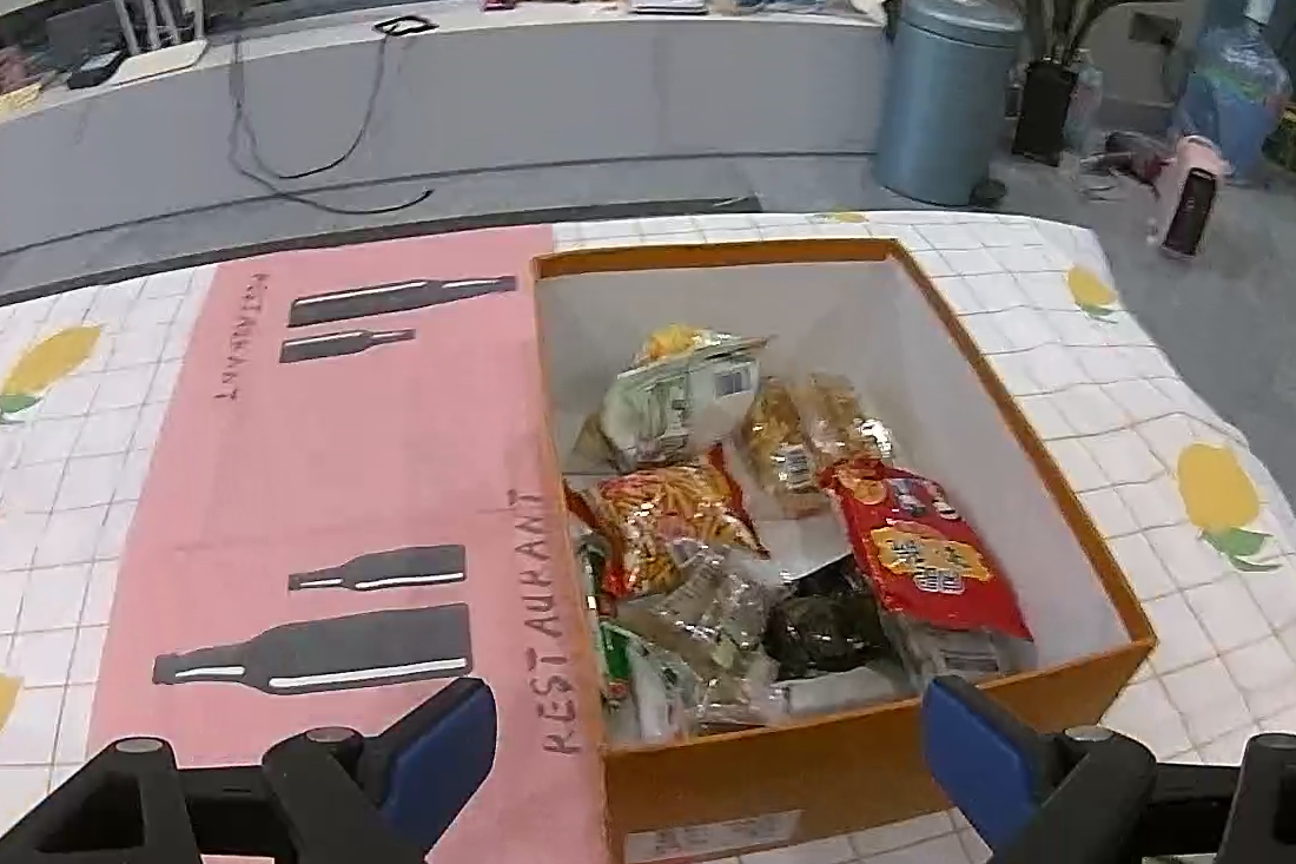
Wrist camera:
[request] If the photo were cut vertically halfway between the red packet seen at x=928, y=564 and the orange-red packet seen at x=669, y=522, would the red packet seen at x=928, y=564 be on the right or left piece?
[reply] right
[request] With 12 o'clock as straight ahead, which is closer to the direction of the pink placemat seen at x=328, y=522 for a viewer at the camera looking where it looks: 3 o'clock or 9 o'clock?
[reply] 9 o'clock
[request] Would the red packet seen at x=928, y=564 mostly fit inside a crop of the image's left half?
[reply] no
